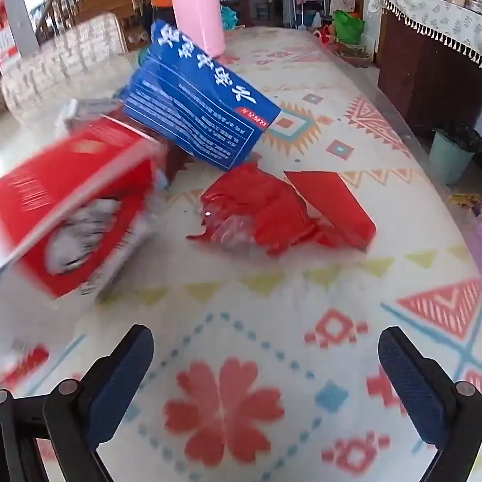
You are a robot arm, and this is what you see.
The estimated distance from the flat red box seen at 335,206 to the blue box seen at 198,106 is 10 cm.
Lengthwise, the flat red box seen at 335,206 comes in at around 5 cm.
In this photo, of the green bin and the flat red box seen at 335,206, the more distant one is the green bin.
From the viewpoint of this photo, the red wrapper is 14 cm away.
